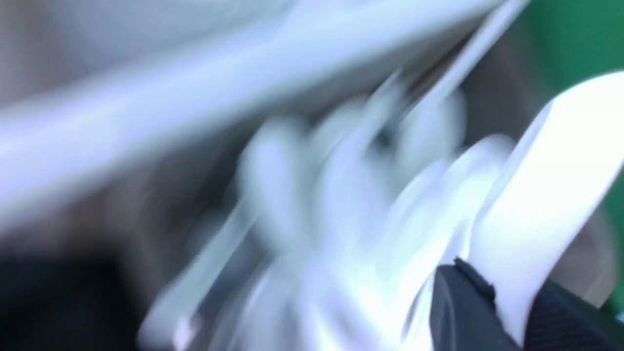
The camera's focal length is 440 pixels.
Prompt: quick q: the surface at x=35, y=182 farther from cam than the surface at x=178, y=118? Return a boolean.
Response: False

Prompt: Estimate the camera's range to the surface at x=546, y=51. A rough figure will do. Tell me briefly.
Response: The surface at x=546, y=51 sits about 32 centimetres away.

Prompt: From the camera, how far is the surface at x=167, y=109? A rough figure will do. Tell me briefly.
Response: Looks like 17 centimetres.

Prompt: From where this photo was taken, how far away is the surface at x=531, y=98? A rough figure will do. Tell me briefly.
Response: Estimated at 33 centimetres.

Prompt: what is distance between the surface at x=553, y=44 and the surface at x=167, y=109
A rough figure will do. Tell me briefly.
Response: That's roughly 28 centimetres.

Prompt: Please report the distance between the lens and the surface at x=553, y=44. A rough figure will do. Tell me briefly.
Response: The surface at x=553, y=44 sits about 32 centimetres away.

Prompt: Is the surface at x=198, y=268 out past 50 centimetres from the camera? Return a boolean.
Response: False

